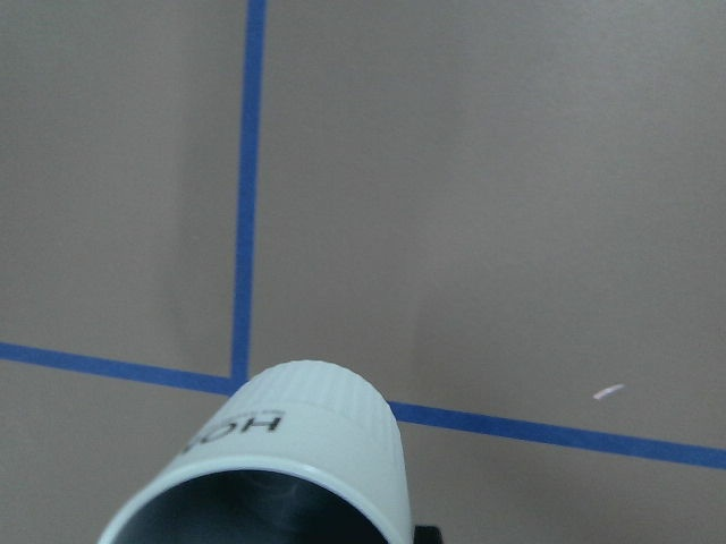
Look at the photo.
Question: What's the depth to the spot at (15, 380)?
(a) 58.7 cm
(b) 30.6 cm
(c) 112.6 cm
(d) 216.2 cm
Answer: b

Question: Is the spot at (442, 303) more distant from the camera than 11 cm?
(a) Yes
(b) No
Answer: a

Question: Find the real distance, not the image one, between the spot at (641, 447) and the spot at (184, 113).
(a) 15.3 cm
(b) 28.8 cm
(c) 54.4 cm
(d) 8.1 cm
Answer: b

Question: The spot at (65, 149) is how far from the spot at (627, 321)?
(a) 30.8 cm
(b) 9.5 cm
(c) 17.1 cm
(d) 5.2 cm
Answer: a

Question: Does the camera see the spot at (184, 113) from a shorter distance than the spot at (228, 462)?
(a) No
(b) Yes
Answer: a

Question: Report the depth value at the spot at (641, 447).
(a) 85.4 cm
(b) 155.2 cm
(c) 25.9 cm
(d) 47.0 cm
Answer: c

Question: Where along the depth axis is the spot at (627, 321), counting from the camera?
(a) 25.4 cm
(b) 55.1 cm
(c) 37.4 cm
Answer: a

